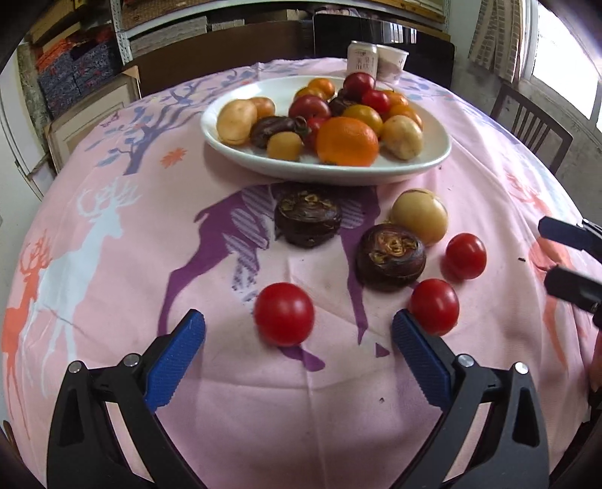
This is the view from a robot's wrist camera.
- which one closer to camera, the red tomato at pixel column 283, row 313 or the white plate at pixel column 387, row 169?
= red tomato
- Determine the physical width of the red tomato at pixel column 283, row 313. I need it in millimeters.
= 28
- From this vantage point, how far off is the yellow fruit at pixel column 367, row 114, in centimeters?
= 16.6
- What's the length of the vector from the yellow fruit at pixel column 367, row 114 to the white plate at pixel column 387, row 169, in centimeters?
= 7.2
